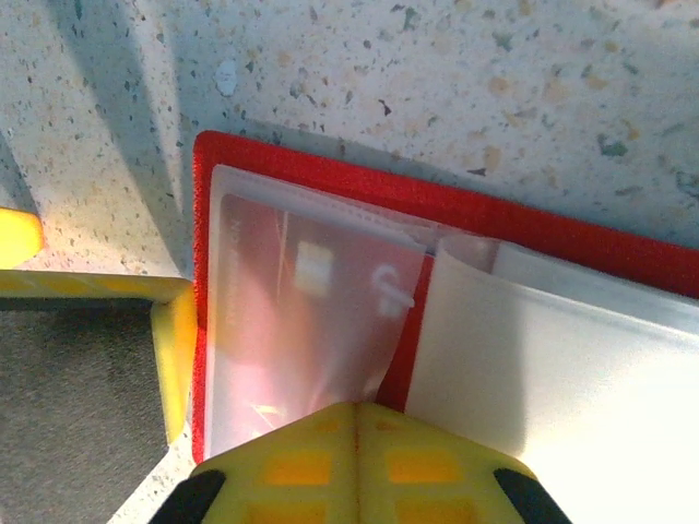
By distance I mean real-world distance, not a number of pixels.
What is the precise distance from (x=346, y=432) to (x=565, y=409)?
0.121 ft

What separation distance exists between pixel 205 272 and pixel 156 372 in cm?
3.2

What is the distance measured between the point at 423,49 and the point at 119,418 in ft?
0.29

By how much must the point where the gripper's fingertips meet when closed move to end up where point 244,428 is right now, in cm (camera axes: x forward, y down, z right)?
(2.7, 1.1, -3.2)

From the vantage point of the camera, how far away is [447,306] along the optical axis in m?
0.08

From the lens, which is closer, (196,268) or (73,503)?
(73,503)

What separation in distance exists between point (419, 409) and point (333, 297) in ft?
0.10

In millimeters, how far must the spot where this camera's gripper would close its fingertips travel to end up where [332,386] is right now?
11

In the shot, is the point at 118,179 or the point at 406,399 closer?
the point at 406,399

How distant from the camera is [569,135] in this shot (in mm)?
66

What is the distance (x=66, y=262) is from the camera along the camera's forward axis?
163 mm

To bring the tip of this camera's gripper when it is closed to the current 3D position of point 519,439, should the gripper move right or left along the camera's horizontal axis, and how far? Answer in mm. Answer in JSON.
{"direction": "right", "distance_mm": 29}

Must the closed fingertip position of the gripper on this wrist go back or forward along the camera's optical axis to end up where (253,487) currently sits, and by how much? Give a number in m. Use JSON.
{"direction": "back", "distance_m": 0.033}

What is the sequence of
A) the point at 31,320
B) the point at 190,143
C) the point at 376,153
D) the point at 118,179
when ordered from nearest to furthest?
the point at 31,320, the point at 376,153, the point at 190,143, the point at 118,179

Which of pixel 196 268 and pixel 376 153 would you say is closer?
pixel 376 153

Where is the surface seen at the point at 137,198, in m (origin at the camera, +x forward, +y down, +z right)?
(0.129, -0.021, -0.065)

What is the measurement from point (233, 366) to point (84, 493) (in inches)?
1.74

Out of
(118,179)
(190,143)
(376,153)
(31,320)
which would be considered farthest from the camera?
(118,179)

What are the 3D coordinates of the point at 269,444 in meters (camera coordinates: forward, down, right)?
(0.071, 0.030, -0.014)

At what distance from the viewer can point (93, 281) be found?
87 millimetres

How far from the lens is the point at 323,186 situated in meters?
0.09

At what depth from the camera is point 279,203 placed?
9.4 centimetres

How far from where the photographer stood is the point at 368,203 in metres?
0.08

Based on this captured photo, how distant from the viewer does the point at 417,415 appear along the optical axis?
0.283ft

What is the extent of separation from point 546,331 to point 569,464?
24 millimetres

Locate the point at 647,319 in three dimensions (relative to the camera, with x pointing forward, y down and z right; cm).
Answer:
(6.2, 0.8, 4.3)

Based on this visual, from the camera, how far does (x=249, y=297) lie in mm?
106
